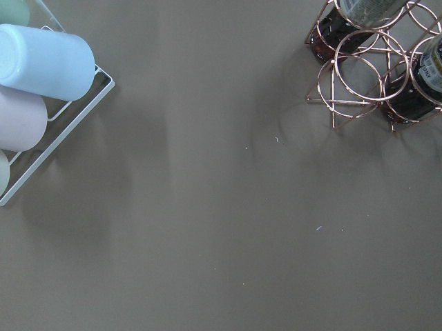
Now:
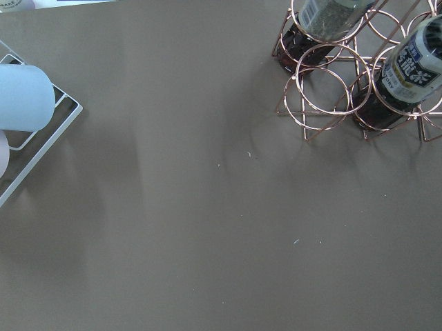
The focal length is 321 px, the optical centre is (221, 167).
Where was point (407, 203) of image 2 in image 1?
[430, 197]
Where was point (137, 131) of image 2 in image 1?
[168, 109]
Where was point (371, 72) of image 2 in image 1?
[409, 60]
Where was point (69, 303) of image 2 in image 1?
[93, 273]
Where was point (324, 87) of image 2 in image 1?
[355, 77]
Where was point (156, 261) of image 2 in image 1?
[180, 238]
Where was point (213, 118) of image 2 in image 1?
[243, 101]
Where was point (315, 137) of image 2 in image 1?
[343, 126]
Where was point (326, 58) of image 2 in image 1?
[358, 48]
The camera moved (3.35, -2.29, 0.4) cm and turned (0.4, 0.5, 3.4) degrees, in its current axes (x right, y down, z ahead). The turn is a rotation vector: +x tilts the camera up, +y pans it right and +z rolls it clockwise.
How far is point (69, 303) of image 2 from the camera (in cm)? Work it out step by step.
In image 1: (93, 273)
Lens distortion: small
Corrected for the turn = (93, 273) rotated by (-0.4, -0.5, -3.4) degrees = (96, 283)
Disparity in x = 96 - 69 = 27 px
Pixels from centre = 96 - 221 = -125 px
Depth = (focal length * move right - pixels from centre * move ahead) / disparity = (321 * 3.35 - (-125) * 0.4) / 27 = (1075.35 - (-50)) / 27 = 1125.35 / 27 = 41.7 cm
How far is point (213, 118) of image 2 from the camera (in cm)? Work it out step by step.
In image 1: (243, 101)
Lens distortion: small
Corrected for the turn = (243, 101) rotated by (-0.4, -0.5, -3.4) degrees = (236, 102)
Disparity in x = 236 - 213 = 23 px
Pixels from centre = 236 - 221 = 15 px
Depth = (focal length * move right - pixels from centre * move ahead) / disparity = (321 * 3.35 - 15 * 0.4) / 23 = (1075.35 - 6) / 23 = 1069.35 / 23 = 46.5 cm
